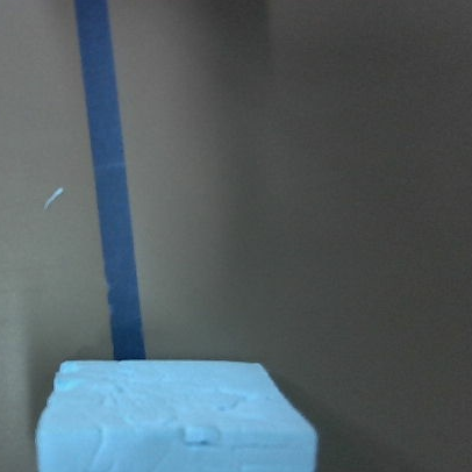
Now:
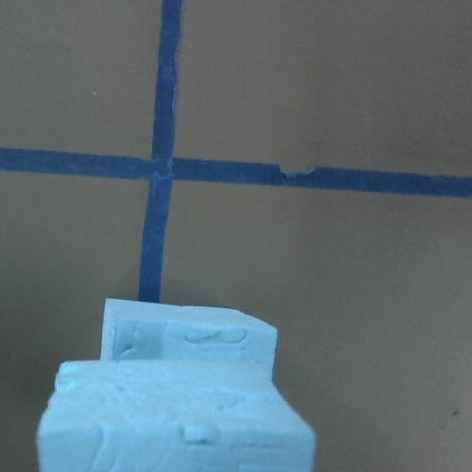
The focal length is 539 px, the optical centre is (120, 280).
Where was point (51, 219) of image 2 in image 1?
out of view
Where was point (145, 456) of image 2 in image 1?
moved
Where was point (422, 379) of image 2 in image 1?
out of view
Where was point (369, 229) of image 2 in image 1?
out of view
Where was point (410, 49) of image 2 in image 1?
out of view
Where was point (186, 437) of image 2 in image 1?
moved
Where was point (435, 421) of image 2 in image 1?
out of view
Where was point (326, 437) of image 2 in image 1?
out of view
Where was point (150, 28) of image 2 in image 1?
out of view
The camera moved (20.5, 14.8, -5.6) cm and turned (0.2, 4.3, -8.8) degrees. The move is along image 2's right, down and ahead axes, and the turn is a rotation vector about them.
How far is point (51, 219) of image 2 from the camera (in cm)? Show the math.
Same point in image 1: out of view, so can't triangulate
Depth ~ 24.4 cm
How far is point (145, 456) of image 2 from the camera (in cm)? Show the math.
Same point in image 1: it moved, so can't triangulate
Depth ~ 11.4 cm
